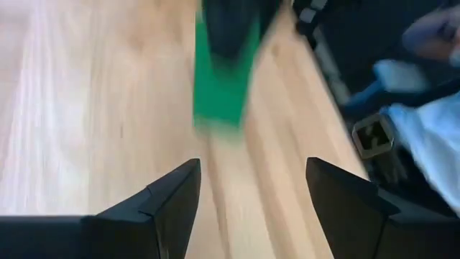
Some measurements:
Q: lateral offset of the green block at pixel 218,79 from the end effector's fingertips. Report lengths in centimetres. 1.7 cm left.
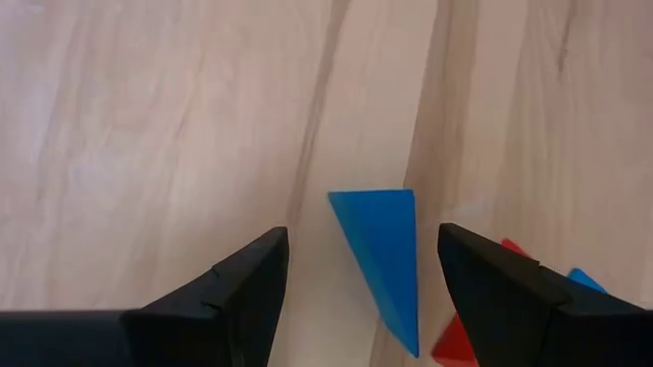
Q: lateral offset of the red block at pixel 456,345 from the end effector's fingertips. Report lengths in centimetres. 4.4 cm right.
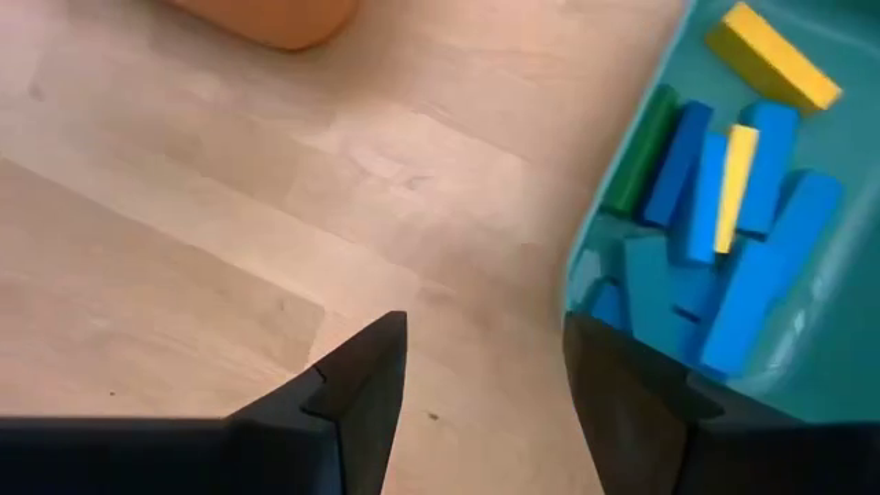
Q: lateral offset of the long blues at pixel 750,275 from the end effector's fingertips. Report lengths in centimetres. 16.2 cm right.
